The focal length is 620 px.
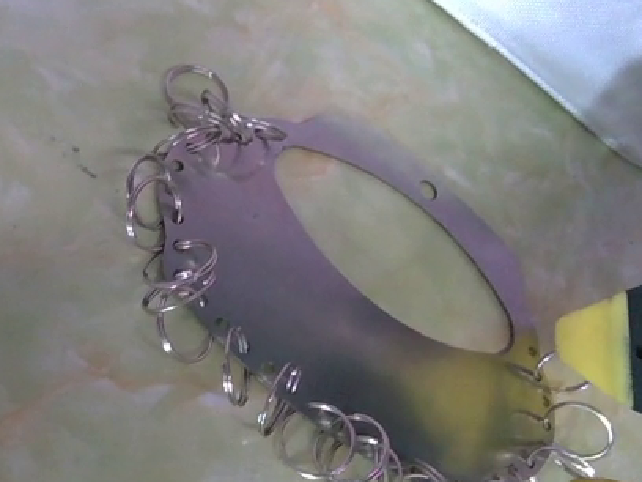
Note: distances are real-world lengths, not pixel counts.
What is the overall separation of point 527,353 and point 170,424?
148mm

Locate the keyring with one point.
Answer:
(362, 311)

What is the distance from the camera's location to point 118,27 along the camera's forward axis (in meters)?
0.21

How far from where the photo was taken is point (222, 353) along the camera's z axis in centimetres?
18.4

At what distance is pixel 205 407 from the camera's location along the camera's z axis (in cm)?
17.5

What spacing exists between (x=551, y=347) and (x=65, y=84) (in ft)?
0.68

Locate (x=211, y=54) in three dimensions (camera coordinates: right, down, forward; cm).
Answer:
(-4.0, -6.8, 22.8)

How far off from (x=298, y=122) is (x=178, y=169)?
0.182ft

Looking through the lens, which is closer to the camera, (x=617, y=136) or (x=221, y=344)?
(x=221, y=344)

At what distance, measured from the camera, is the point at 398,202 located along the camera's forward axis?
0.809 feet

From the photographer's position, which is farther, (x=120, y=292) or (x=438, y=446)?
(x=438, y=446)

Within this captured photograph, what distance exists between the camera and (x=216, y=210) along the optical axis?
0.666ft

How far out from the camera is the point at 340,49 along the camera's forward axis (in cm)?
26.4

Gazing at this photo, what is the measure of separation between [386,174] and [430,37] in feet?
0.28

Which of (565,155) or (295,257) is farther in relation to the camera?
(565,155)

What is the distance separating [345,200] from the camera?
9.18 inches

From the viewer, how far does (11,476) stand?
14.3 cm

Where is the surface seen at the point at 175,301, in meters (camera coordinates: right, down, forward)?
(-0.044, 0.018, 0.183)
